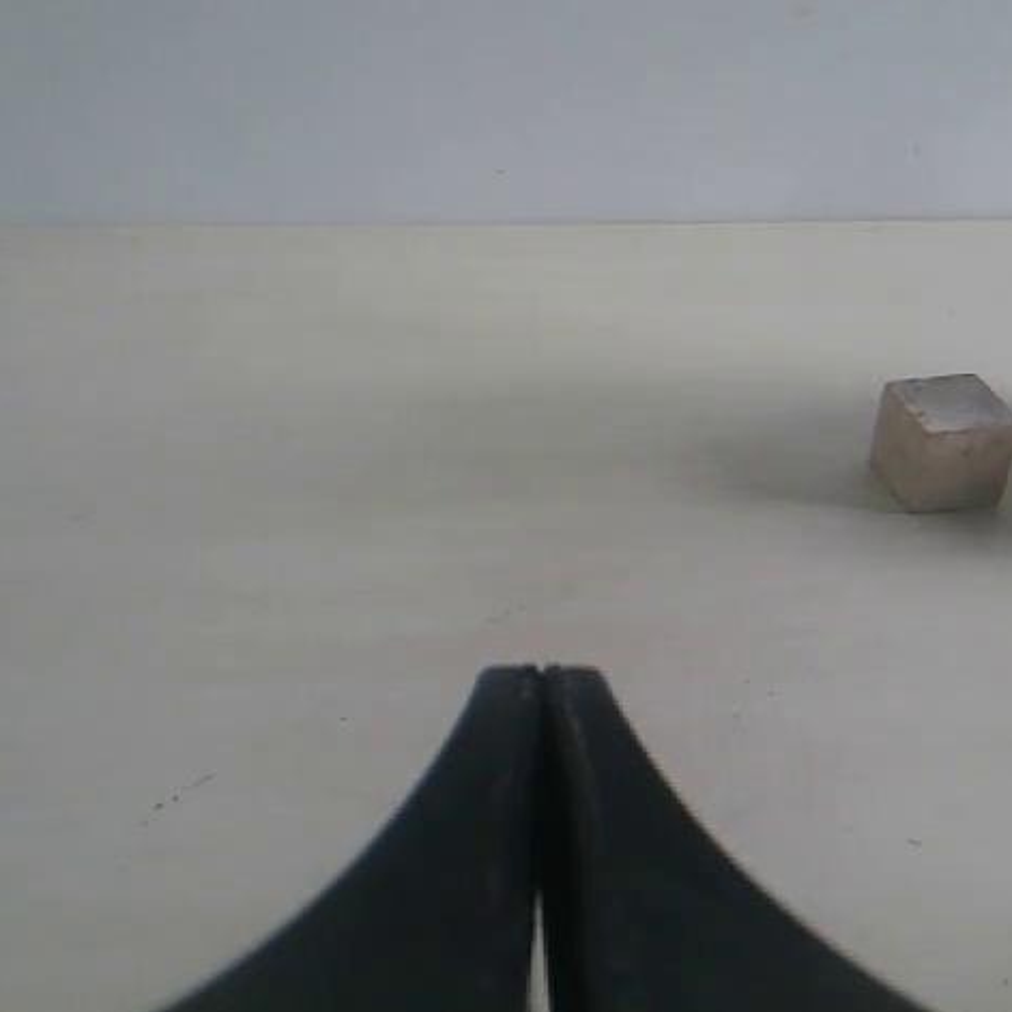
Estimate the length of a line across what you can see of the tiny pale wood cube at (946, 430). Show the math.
Actual size ≈ 5.4 cm
Edge pixels: (946, 377), (946, 510)
Size in pixels = 510 − 377 = 133 px
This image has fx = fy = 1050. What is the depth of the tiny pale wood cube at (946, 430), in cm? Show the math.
Depth = focal length × actual size ÷ size in pixels = 1050 × 5.4 ÷ 133 = 42.6 cm
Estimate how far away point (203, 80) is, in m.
0.615
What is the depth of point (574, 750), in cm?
9.5
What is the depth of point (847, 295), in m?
0.585
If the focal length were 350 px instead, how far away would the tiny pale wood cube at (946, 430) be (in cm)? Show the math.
Depth = focal length × actual size ÷ size in pixels = 350 × 5.4 ÷ 133 = 14.2 cm
